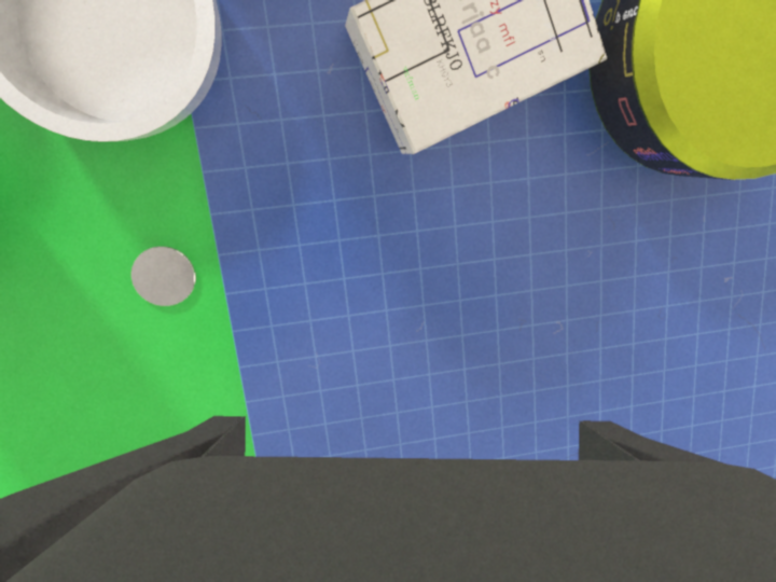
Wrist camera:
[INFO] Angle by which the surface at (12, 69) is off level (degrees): 88
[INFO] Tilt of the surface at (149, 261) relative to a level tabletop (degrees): 0
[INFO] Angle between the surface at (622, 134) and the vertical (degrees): 0
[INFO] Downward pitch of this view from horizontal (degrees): 73
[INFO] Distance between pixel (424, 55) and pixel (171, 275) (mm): 111
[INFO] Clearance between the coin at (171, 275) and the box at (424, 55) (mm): 83
